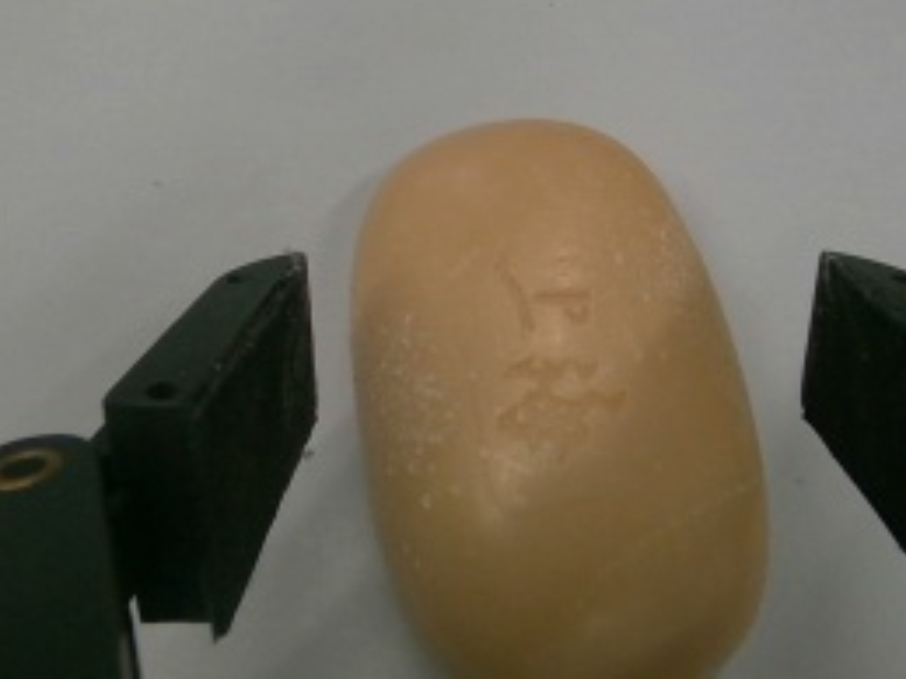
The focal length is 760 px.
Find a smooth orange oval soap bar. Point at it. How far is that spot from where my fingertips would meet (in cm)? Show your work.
Where the fingertips would meet: pixel (544, 309), depth ~ 11.4 cm
Smooth orange oval soap bar: pixel (564, 460), depth ~ 10.3 cm
Forward = object depth - fingertip depth = 10.3 - 11.4 = -1.1 cm
Right of the fingertips ~ 0.2 cm
Down from the fingertips ~ 2.0 cm
Distance = sqrt(forward**2 + right**2 + down**2) = sqrt((-1.1)**2 + 0.2**2 + 2.0**2) = 2.3 cm
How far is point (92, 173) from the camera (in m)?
0.152
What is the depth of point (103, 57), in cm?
16.5
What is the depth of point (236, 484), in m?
0.074
